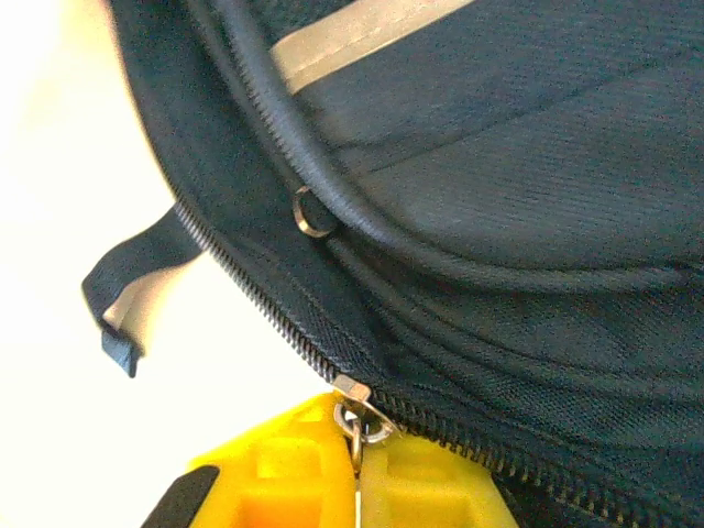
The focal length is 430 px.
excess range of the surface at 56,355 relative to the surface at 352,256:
3 inches
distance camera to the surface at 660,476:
4 inches
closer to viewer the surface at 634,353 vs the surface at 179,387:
the surface at 634,353
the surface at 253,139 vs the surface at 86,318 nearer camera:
the surface at 253,139
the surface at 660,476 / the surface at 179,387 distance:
7 inches
